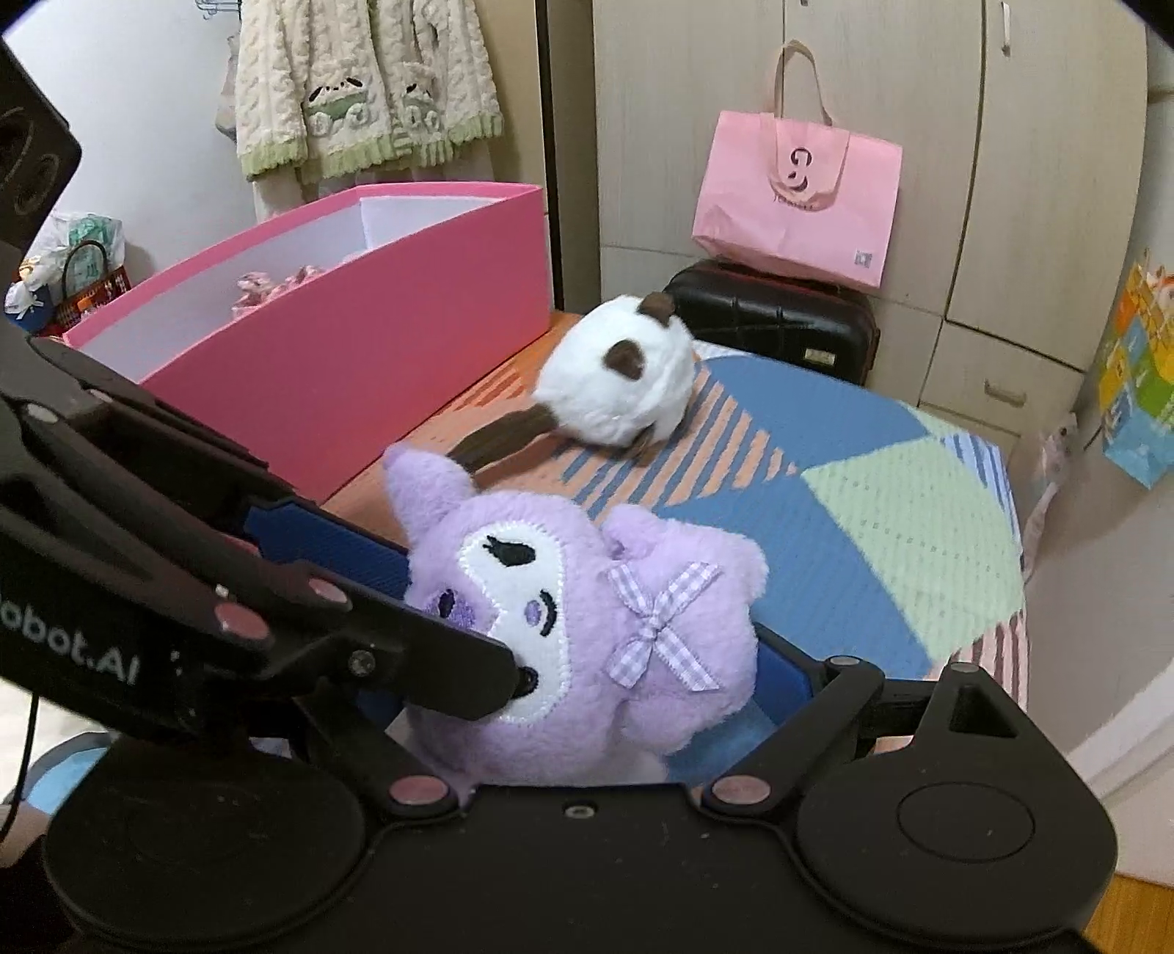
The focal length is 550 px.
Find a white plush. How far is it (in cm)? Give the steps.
Position in the image: (596, 405)
Opposite edges: (558, 344), (686, 405)
Size in pixels = √((686 − 558)² + (405 − 344)²) = 142 px
True size ≈ 7.0 cm
Distance from the camera = focal length × true size ÷ size in pixels = 550 × 7.0 ÷ 142 = 27.1 cm
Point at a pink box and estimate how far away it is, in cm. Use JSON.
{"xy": [434, 289], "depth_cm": 27.6}
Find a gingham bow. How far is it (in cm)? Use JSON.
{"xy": [629, 660], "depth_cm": 11.3}
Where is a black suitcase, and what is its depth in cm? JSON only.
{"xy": [817, 326], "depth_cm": 74.5}
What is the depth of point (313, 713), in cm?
7.2
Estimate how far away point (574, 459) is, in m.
0.28
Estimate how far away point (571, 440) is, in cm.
29.5
